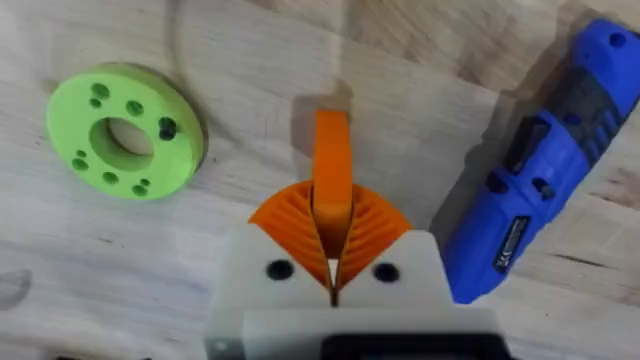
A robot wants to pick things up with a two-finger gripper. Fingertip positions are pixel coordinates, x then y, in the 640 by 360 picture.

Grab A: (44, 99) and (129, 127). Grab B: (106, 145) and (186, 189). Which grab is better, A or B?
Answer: A

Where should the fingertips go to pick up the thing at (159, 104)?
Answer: [[53, 66], [132, 128]]

